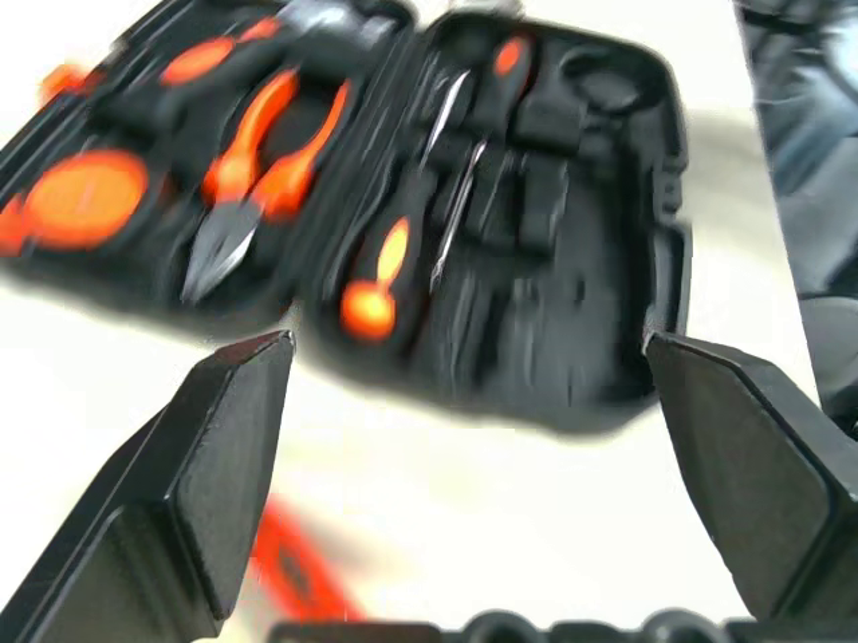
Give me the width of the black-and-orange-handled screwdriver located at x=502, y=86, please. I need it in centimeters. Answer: 2.3 centimeters
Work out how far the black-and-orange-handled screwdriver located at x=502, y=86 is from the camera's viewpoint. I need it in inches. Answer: 11.3 inches
